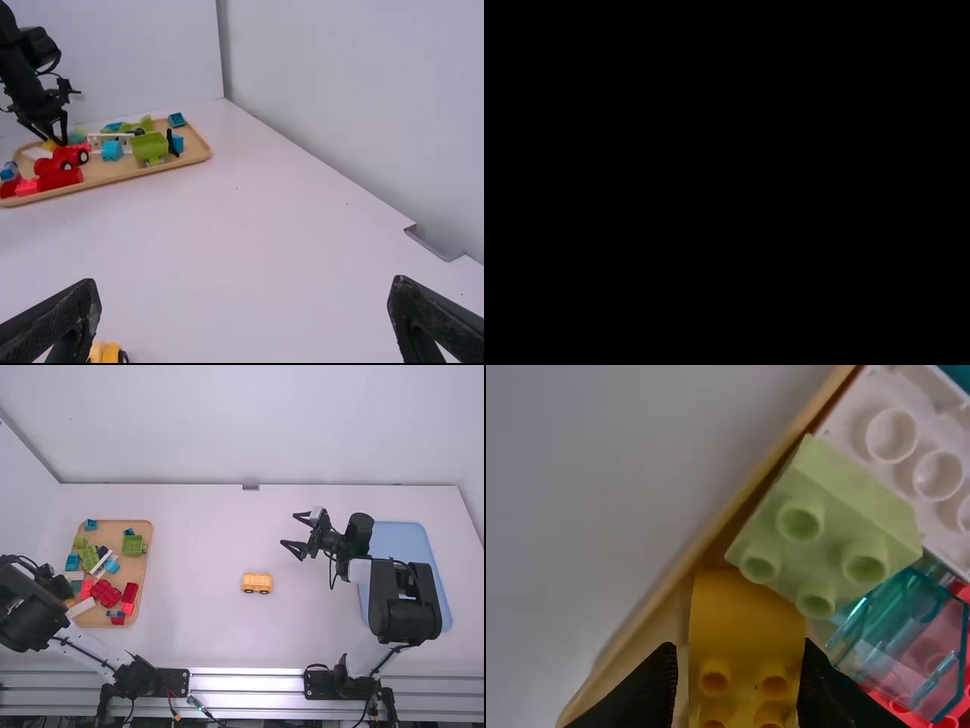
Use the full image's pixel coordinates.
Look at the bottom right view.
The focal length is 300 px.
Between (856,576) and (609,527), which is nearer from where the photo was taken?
(856,576)

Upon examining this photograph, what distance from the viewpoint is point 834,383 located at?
0.081 meters

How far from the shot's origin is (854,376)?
8.0 centimetres

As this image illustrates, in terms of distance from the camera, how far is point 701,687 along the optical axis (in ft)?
0.261

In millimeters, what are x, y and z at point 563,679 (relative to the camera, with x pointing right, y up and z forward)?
(-69, -52, 118)

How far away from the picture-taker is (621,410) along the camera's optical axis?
0.296 ft

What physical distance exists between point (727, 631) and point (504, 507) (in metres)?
0.088

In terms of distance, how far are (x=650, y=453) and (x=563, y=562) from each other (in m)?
0.051

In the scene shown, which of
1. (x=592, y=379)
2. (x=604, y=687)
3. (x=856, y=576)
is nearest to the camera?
(x=856, y=576)

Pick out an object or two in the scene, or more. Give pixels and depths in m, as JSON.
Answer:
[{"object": "studded yellow brick", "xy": [746, 625], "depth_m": 0.081}, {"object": "pale green brick", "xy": [827, 527], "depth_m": 0.066}]

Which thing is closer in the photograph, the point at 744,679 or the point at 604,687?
the point at 744,679

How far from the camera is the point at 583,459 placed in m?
0.095

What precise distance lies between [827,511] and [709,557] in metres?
0.044

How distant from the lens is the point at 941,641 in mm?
80

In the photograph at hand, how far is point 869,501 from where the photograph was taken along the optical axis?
0.221ft

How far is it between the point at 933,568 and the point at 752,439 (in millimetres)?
66

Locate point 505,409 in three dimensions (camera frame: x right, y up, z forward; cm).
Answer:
(-7.2, 4.4, 9.2)

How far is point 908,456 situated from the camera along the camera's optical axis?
3.06 inches
